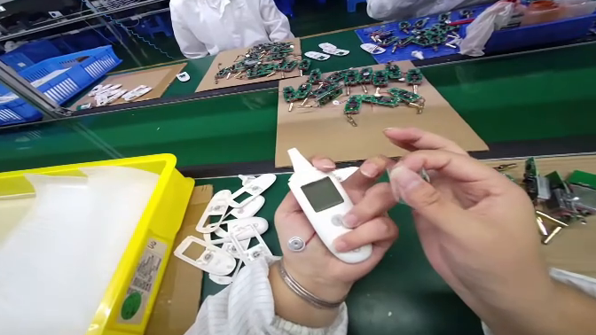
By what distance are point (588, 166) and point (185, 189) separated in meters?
0.546

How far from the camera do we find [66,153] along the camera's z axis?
1.004 meters

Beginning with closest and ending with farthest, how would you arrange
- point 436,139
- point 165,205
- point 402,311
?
point 436,139, point 402,311, point 165,205

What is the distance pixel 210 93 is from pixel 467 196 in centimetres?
71.4

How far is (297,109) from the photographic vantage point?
0.566 m

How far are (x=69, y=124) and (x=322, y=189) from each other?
105.8 centimetres

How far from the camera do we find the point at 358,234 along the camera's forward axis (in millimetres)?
204

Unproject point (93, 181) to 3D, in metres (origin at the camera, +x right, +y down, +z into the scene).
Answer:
(-0.351, 0.032, 0.446)

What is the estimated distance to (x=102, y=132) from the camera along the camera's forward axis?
932 millimetres

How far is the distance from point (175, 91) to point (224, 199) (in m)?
0.560

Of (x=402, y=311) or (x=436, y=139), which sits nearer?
(x=436, y=139)

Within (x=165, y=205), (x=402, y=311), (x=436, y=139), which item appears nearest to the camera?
(x=436, y=139)

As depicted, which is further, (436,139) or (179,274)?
(179,274)

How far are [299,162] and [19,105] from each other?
108.5 cm

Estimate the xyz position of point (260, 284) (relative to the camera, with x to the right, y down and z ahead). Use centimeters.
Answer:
(-3.1, 11.5, 23.5)

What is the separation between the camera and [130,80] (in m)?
0.916

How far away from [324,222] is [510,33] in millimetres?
689

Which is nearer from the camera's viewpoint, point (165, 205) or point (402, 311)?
point (402, 311)

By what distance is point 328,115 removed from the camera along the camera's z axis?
0.535m

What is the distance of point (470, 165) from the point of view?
18.5 centimetres

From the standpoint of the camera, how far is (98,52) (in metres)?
1.015

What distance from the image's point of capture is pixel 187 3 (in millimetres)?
879

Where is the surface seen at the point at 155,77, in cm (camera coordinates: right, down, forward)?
(-51.5, -43.1, 88.3)
